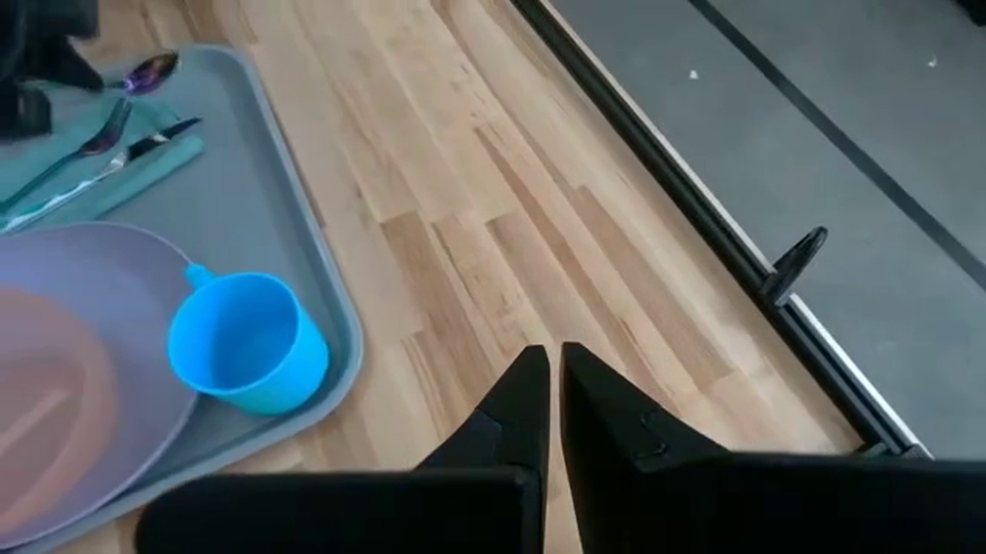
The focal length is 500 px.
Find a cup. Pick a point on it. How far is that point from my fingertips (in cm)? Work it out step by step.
Where the fingertips would meet: at (549, 363), depth ~ 10.9 cm
Cup: at (248, 348), depth ~ 38.7 cm
Ahead = object depth - fingertip depth = 38.7 - 10.9 = 27.8 cm
Right of the fingertips ~ -20.6 cm
Down from the fingertips ~ 3.6 cm
Total distance = sqrt(ahead**2 + right**2 + down**2) = sqrt(27.8**2 + (-20.6)**2 + 3.6**2) = 34.8 cm
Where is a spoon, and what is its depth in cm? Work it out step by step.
Location: (148, 76)
Edges: (124, 91), (178, 55)
Size in pixels = sqrt((178 - 124)**2 + (91 - 55)**2) = 65 px
True size ~ 6.8 cm
Distance from the camera = focal length * true size / size in pixels = 500 * 6.8 / 65 = 52.3 cm
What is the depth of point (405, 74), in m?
0.569
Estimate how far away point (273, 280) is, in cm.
34.1
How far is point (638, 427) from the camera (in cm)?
6.7
